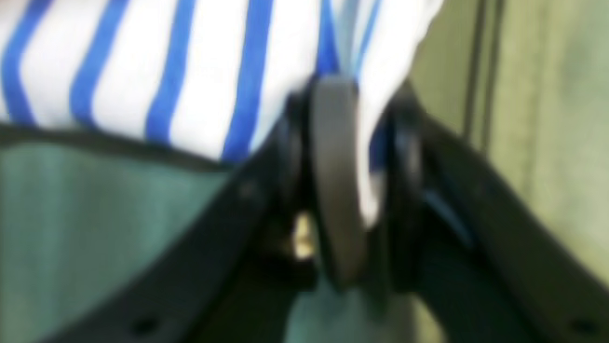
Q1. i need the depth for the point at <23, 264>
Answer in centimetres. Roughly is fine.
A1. 14

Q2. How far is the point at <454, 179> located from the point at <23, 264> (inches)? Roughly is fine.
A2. 4

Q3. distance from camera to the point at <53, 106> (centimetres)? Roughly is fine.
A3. 13

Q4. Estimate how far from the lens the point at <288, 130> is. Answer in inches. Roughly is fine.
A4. 4

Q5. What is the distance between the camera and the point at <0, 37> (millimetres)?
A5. 132

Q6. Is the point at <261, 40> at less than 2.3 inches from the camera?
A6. no

